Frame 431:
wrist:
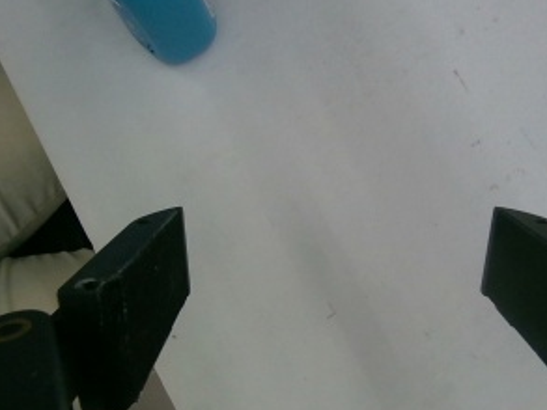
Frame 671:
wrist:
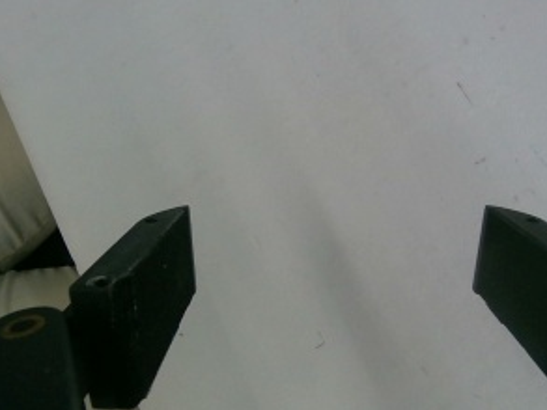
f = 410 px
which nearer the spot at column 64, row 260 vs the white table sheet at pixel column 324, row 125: white table sheet at pixel column 324, row 125
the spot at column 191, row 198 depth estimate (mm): 232
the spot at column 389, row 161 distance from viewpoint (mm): 219
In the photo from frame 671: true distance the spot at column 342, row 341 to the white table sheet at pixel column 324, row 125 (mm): 117
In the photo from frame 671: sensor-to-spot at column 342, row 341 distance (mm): 206
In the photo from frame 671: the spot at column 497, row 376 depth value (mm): 192
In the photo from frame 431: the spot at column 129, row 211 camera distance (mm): 243
